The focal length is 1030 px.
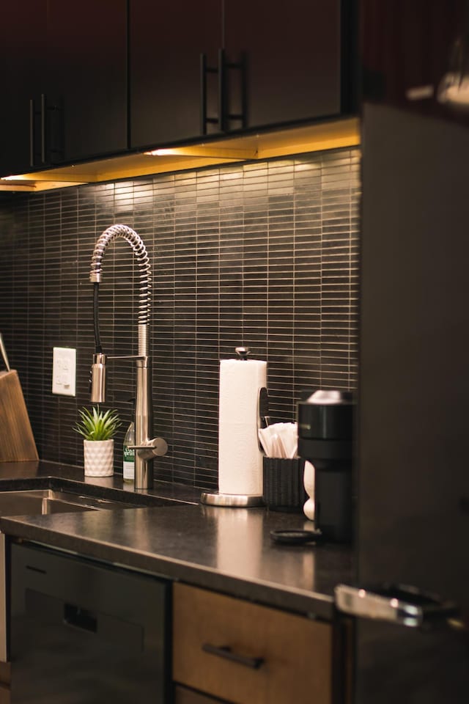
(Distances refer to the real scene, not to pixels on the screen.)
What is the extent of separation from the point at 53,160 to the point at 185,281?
48cm

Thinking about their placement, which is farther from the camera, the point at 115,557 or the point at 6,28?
the point at 6,28

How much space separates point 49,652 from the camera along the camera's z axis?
212 cm

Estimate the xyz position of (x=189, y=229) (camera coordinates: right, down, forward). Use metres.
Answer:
(-0.12, -0.34, 2.85)

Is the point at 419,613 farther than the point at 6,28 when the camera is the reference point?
No

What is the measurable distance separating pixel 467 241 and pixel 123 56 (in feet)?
4.65

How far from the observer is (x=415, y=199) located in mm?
1416

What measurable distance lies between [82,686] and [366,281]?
3.45 ft

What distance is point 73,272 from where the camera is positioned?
3320 mm

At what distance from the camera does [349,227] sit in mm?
2381

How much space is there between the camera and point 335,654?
157 centimetres

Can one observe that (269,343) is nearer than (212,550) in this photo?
No

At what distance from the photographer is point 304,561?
1809 mm

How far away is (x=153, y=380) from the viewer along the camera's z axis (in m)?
2.99

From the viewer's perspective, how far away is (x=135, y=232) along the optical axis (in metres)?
2.91

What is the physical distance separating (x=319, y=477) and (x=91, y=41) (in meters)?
1.31

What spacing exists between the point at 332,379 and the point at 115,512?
1.96ft

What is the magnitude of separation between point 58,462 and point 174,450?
0.63m

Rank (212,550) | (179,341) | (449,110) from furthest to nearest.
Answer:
(179,341) → (212,550) → (449,110)

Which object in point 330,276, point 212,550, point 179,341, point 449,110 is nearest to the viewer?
point 449,110

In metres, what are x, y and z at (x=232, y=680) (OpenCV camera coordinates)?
(0.00, 0.55, 1.72)

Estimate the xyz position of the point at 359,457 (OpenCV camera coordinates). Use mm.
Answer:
(181, 152, 1499)

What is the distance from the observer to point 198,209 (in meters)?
2.82
